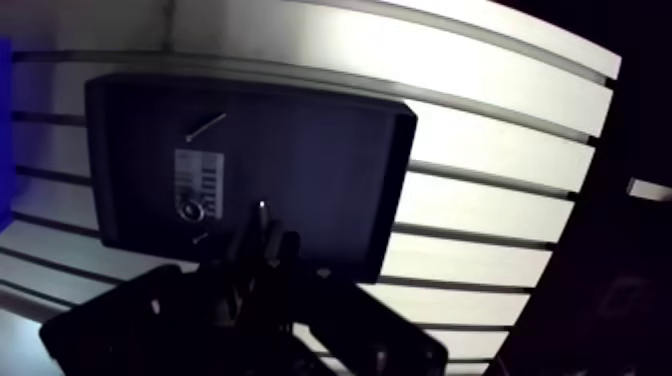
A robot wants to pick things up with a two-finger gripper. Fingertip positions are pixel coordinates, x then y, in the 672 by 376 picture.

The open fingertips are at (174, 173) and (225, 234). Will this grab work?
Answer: Yes

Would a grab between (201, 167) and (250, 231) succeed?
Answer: No

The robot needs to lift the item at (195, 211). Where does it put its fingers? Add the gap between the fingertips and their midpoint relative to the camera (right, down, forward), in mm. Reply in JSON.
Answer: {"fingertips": [[171, 191], [219, 222]], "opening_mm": 41, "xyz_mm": [-98, 6, 262]}

